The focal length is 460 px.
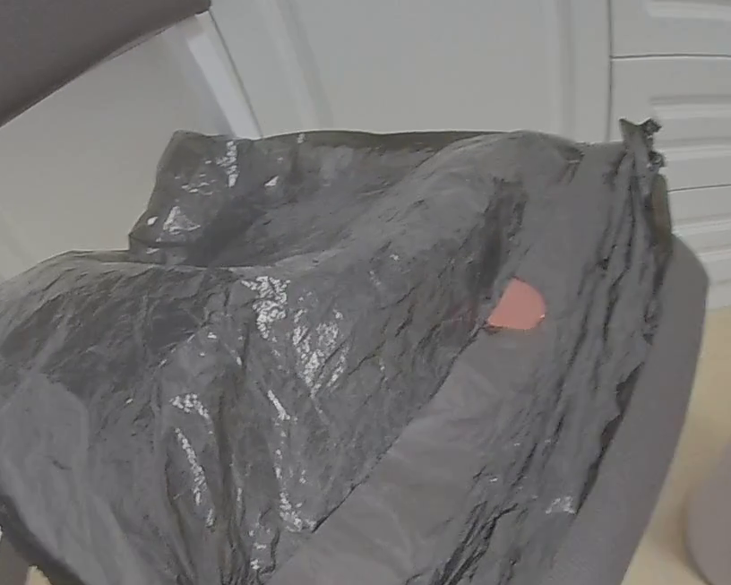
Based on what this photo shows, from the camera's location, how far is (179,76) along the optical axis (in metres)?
0.44

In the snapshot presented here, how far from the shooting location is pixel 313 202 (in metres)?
0.39

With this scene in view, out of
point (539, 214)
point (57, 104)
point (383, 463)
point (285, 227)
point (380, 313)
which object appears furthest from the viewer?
point (57, 104)

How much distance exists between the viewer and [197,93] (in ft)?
1.40

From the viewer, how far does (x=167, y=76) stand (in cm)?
43.8

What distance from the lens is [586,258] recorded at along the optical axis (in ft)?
0.72

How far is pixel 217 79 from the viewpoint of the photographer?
41.7cm

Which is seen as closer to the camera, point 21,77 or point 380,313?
point 380,313

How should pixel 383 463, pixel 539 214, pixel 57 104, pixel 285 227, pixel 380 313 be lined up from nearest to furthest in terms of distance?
pixel 383 463, pixel 380 313, pixel 539 214, pixel 285 227, pixel 57 104

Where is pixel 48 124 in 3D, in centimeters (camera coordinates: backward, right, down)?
(-43.4, -31.7, -20.6)

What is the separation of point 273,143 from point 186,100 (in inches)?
4.79

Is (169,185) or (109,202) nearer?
(169,185)

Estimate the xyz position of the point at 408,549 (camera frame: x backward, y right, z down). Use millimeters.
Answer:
(-110, 14, 63)

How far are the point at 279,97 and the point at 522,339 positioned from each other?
403mm

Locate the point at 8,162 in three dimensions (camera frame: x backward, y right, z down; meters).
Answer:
(-0.441, -0.384, -0.180)

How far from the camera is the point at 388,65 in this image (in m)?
0.50

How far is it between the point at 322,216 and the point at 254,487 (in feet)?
0.89

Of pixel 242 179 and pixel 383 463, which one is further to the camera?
pixel 242 179

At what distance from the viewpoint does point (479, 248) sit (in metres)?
0.21

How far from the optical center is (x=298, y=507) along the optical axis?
0.380ft

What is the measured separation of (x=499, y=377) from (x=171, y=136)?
441 mm

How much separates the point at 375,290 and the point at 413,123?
1.357ft

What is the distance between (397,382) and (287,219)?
0.793 feet
